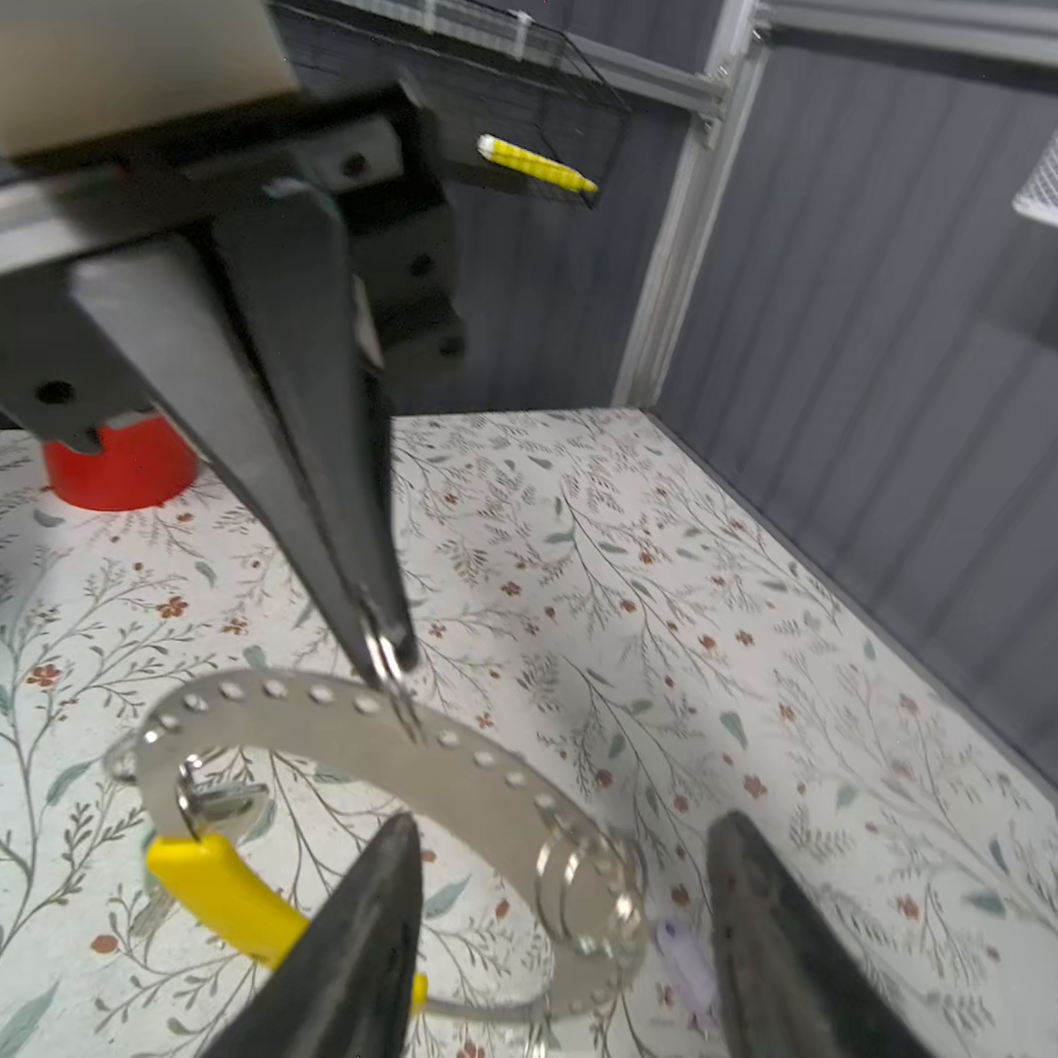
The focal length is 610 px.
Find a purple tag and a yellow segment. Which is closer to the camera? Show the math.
Purple tag: pixel (690, 972), depth ~ 32.9 cm
Yellow segment: pixel (508, 154), depth ~ 51.1 cm
Depths: 32.9 < 51.1
Answer: purple tag
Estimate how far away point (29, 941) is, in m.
0.276
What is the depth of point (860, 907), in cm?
38.0
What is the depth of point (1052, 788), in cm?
50.5
